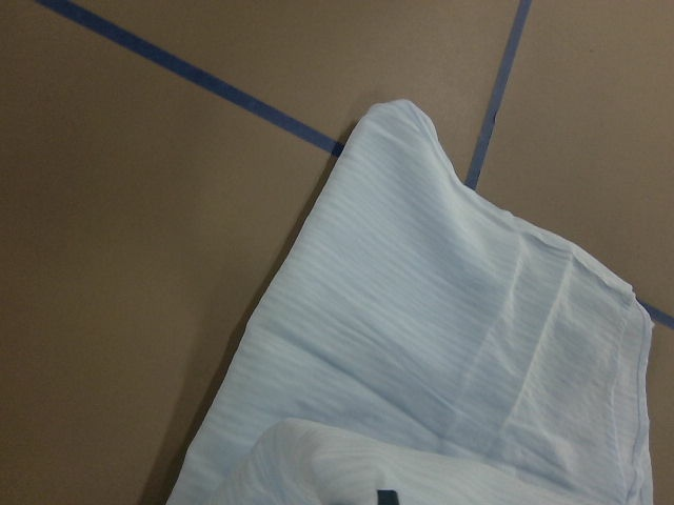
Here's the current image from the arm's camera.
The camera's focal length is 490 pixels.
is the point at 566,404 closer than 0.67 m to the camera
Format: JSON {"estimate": true}
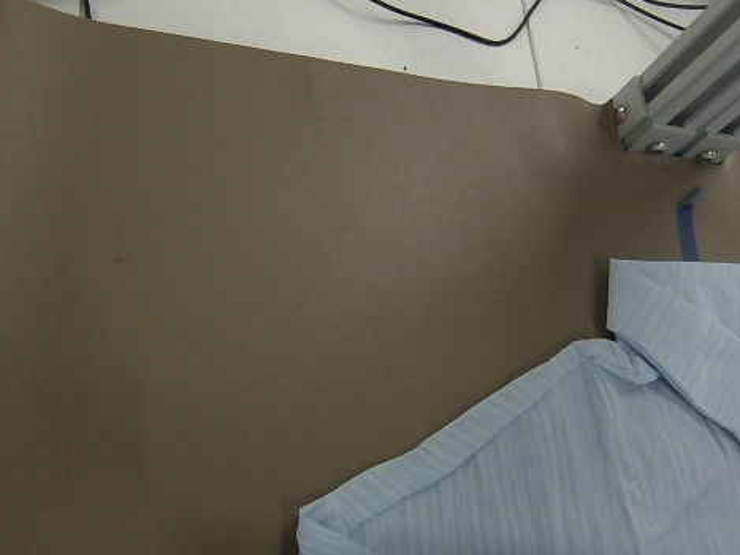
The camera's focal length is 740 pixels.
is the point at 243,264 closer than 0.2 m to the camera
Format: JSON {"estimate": false}
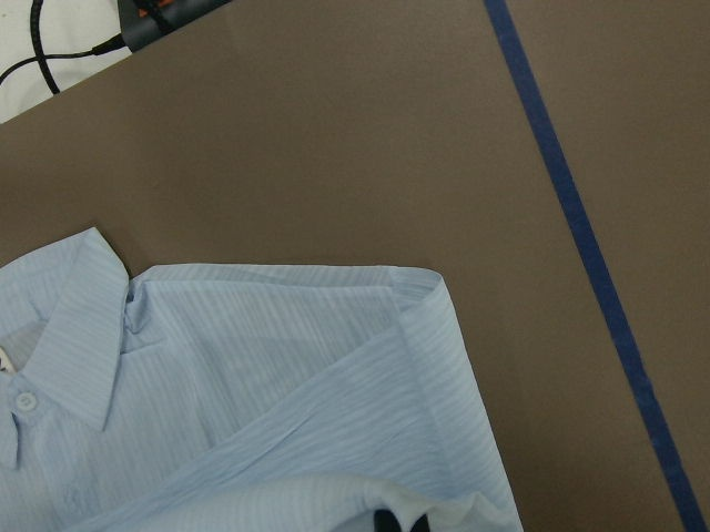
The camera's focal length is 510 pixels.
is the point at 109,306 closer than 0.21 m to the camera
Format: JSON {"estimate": false}
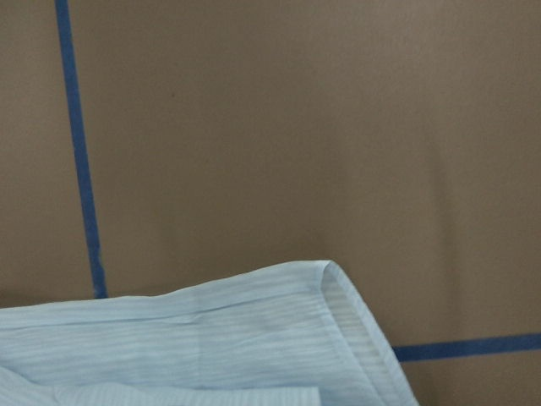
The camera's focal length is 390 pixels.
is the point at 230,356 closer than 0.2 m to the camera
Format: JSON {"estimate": false}
